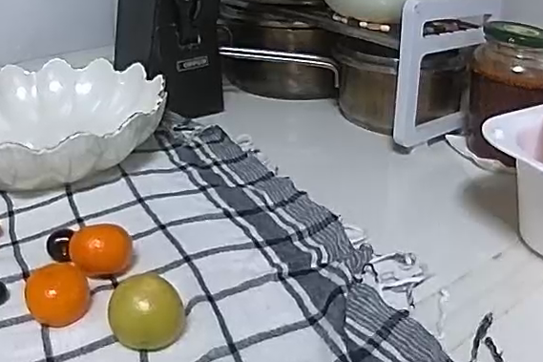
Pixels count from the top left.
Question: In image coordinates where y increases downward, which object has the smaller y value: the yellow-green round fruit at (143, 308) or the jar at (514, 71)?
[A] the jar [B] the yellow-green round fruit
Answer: A

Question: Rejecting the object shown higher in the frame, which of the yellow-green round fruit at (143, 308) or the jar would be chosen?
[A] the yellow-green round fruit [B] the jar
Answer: A

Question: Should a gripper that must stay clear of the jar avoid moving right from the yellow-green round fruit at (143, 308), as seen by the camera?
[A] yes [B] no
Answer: A

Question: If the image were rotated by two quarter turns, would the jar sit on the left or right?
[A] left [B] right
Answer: A

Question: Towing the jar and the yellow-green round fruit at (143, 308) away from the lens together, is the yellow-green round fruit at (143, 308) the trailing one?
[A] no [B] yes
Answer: B

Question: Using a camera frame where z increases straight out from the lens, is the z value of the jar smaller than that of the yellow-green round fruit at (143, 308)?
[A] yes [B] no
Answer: B

